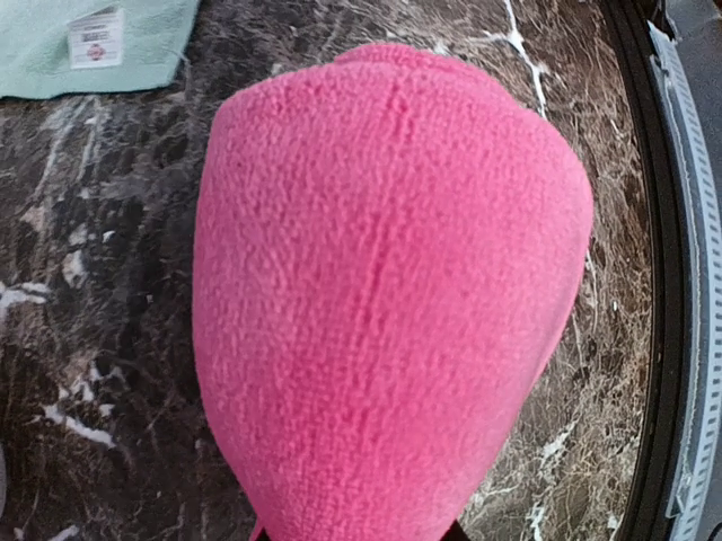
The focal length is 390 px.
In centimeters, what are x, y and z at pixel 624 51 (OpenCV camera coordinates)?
(24.4, -19.7, 24.6)

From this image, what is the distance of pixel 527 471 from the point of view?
0.169 metres

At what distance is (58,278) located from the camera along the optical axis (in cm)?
14.0

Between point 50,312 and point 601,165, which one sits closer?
point 50,312

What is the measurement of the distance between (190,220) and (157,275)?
28 mm

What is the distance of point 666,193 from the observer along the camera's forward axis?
22.5 cm

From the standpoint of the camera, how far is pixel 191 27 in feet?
0.551

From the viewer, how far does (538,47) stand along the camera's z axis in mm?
218

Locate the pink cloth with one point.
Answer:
(382,293)

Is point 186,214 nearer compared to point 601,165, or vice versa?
point 186,214

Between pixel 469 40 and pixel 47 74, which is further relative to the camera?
pixel 469 40

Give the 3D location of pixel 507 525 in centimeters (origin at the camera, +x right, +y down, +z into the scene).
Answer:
(8.2, 13.4, 16.2)

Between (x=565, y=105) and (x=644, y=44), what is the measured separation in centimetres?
19.5

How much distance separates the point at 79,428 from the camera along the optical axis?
0.132 metres

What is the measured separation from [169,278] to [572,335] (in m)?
0.203

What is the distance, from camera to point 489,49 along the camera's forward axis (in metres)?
0.207

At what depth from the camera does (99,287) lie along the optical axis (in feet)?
0.471

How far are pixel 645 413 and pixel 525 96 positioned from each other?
0.719 feet
